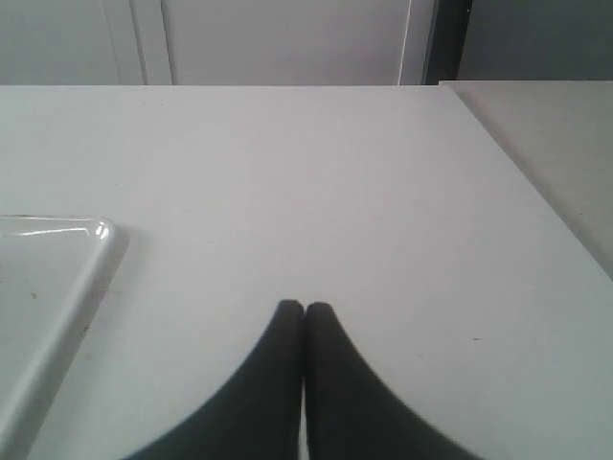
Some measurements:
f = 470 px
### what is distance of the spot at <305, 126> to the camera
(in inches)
Roughly 23.9 inches

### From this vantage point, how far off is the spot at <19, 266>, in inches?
Roughly 15.2 inches

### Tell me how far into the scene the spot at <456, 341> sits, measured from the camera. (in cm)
Roughly 31.8 centimetres

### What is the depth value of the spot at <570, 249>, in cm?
Roughly 39.8 centimetres

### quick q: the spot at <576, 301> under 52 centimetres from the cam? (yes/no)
Yes

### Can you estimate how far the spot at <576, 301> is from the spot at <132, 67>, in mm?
Roughly 798 millimetres

